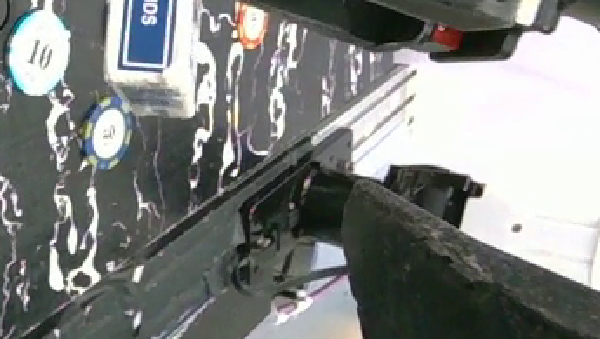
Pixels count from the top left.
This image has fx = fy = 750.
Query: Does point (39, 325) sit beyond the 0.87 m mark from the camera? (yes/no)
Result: No
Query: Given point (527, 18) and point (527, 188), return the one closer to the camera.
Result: Point (527, 18) is the nearer one.
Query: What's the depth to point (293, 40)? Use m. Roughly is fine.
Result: 0.59 m or so.
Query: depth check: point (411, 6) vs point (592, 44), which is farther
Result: That's point (592, 44).
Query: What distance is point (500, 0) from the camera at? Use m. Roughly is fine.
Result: About 0.16 m from the camera.
